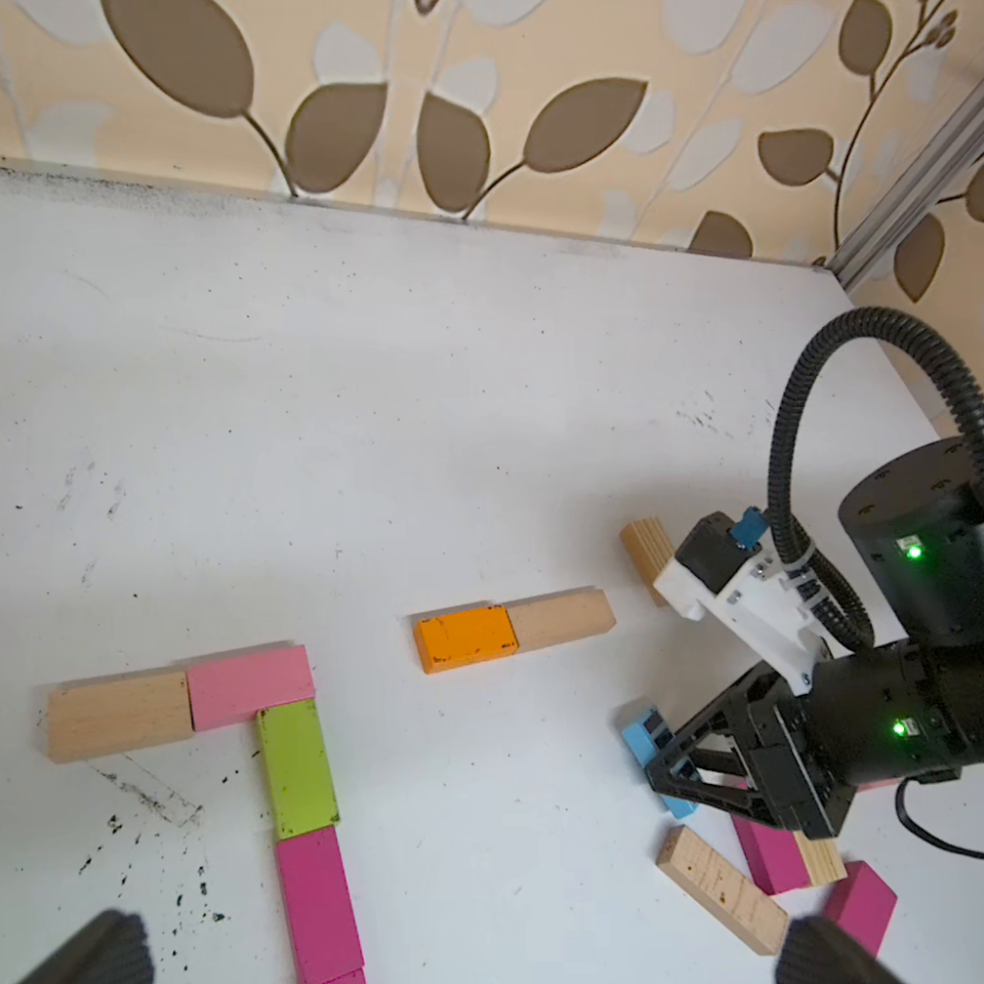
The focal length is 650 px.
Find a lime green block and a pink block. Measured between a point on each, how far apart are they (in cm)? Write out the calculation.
Lime green block: pixel (299, 767), depth ≈ 32.1 cm
Pink block: pixel (251, 684), depth ≈ 33.2 cm
Offset across the image ≈ 4.5 cm
Depth offset = 33.2 − 32.1 = 1.1 cm
Total distance = √(offset across the image² + depth offset²) = √(4.5² + 1.1²) = 4.6 cm
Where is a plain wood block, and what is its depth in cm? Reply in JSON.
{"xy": [121, 716], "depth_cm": 30.7}
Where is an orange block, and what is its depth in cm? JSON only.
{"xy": [464, 637], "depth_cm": 38.3}
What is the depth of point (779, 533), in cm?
29.1
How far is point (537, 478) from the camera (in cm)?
47.7
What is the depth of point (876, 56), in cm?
60.5
